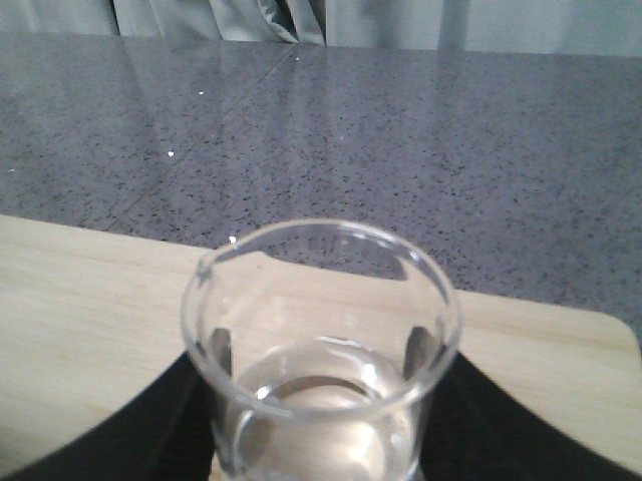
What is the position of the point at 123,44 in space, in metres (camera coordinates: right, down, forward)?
(-0.204, -0.189, 0.503)

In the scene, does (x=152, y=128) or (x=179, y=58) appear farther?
(x=179, y=58)

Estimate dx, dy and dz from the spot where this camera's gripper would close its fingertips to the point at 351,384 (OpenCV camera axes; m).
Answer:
(0.006, 0.009, 0.011)

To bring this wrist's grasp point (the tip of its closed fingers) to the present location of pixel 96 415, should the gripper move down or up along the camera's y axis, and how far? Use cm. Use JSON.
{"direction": "down", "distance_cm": 2.1}

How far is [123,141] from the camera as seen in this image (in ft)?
1.065

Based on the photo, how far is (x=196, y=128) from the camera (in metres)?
0.336

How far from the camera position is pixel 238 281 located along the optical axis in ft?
0.340

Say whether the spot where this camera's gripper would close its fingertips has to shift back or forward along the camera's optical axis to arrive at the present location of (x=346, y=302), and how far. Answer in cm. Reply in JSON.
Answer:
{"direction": "forward", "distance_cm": 3.2}

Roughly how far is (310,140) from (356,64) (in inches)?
5.81

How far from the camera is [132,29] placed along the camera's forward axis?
0.523 m

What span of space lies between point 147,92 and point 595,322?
35.4cm

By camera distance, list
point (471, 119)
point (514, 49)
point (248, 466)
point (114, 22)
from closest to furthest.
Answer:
point (248, 466) → point (471, 119) → point (514, 49) → point (114, 22)

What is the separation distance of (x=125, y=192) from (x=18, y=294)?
10.1cm

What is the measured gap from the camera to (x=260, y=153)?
304 millimetres

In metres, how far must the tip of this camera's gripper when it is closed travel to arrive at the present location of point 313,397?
0.016

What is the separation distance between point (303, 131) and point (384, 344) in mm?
215

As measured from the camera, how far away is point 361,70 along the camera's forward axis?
417mm

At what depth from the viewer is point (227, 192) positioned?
269mm

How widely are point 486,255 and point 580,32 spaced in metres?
0.302

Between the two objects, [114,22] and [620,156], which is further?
[114,22]

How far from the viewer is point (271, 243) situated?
0.105 m

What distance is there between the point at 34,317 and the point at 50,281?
0.019 meters

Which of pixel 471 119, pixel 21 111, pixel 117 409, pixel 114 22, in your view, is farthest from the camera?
pixel 114 22

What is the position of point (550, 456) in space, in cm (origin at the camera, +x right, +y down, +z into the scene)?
(3.1, 3.1, 6.7)

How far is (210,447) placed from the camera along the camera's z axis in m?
0.098

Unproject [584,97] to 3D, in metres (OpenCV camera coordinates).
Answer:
(0.184, -0.094, 0.351)
